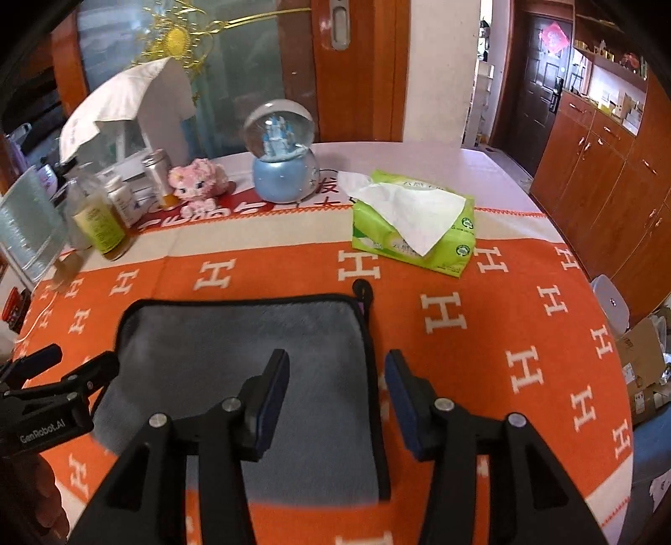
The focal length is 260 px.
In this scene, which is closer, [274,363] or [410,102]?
[274,363]

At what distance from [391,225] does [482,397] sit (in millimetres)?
189

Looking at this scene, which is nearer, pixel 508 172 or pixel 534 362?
pixel 534 362

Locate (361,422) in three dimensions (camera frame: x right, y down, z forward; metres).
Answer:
(0.019, 0.102, 0.176)

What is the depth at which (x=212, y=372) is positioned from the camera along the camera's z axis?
8.26 inches

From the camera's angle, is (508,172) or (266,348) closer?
(266,348)

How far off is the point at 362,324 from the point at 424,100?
0.520 metres

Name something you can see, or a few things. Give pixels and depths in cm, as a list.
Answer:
- blue snow globe [286, 167]: 31.8 cm
- green tissue pack [412, 224]: 23.2 cm

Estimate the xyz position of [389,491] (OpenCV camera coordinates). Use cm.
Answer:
(3.8, 14.5, 13.7)

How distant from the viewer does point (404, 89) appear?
41.2 cm

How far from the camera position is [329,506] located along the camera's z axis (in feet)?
0.453

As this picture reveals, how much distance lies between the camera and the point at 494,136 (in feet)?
7.156

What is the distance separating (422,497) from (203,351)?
0.240 m

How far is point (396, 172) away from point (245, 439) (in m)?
0.456

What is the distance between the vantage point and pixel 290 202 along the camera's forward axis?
36.8cm

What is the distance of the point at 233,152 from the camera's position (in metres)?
0.572

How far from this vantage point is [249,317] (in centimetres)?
24.5

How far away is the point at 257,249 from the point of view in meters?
0.313
